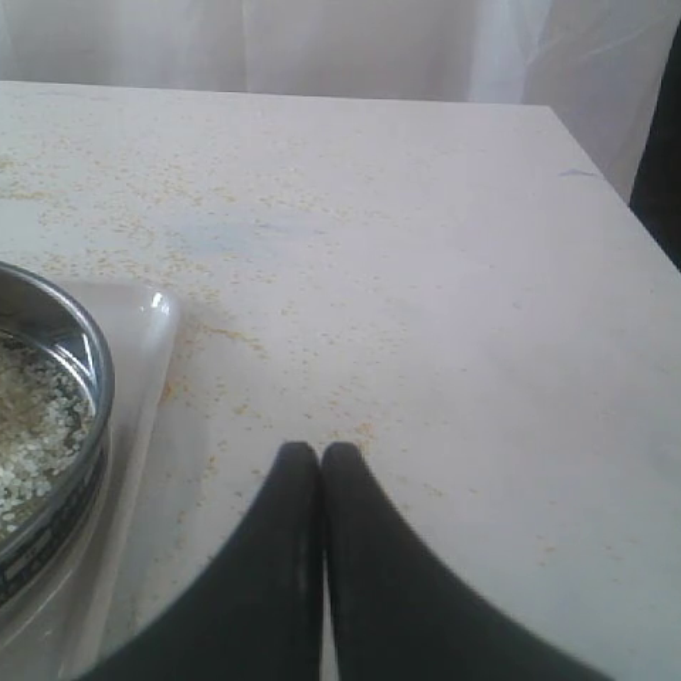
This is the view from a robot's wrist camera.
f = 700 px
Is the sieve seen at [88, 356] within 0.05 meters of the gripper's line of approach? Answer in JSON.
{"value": false}
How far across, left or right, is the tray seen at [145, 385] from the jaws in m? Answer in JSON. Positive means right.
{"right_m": -0.080}
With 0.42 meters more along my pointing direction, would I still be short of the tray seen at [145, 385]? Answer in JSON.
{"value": false}
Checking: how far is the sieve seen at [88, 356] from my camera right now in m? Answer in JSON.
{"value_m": 0.312}
